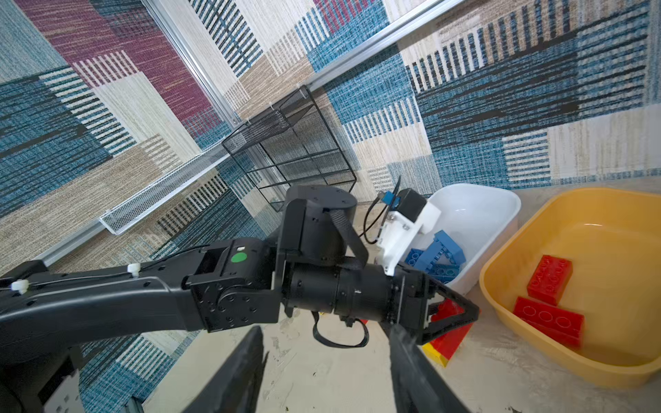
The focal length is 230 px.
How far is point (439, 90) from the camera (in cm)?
49.4
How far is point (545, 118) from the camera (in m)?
0.432
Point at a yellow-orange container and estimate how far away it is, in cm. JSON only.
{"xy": [597, 227], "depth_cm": 35.6}
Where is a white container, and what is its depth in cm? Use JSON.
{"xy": [478, 220], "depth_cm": 48.3}
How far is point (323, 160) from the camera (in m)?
0.784
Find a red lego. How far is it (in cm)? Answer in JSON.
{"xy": [549, 280], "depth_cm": 31.9}
